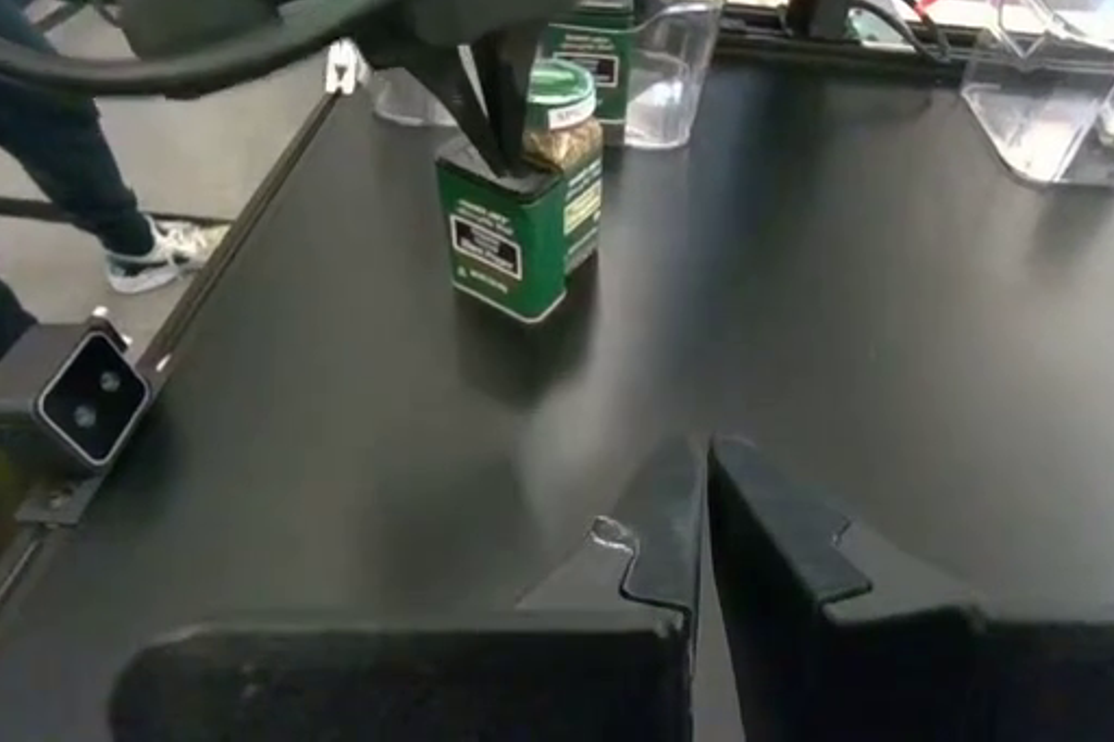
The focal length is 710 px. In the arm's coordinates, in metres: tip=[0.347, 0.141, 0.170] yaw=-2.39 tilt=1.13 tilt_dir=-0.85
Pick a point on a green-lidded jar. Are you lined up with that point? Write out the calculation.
Green-lidded jar: at (562, 109)
Spot straight below the gripper: below the picture
Error right in the picture ≈ -0.048 m
Error up in the picture ≈ 0.239 m
Picture right, in the arm's axes = (cos(yaw), sin(yaw)) = (cos(-2.39), sin(-2.39)) = (-0.731, -0.683)
Picture up, in the arm's axes = (-sin(yaw), cos(yaw)) = (0.683, -0.731)
Move = error right · picture right + error up · picture up = -0.048 · (-0.731, -0.683) + 0.239 · (0.683, -0.731) = (0.198, -0.142) m
New position = tip + move = (0.347, 0.141) + (0.198, -0.142) = (0.545, -0.001) m
Distance to move = √(0.198² + (-0.142)²) = 0.244 m
Lined up (within 0.02 m)? 0.244 ≥ 0.02, so no
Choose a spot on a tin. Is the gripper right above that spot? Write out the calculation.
Tin: at (518, 236)
Spot straight below the gripper: below the picture
Error right in the picture ≈ -0.067 m
Error up in the picture ≈ 0.208 m
Picture right, in the arm's axes = (cos(yaw), sin(yaw)) = (cos(-2.39), sin(-2.39)) = (-0.731, -0.683)
Picture up, in the arm's axes = (-sin(yaw), cos(yaw)) = (0.683, -0.731)
Move = error right · picture right + error up · picture up = -0.067 · (-0.731, -0.683) + 0.208 · (0.683, -0.731) = (0.191, -0.106) m
New position = tip + move = (0.347, 0.141) + (0.191, -0.106) = (0.538, 0.035) m
Distance to move = √(0.191² + (-0.106)²) = 0.218 m
Lined up (within 0.02 m)? 0.218 ≥ 0.02, so no
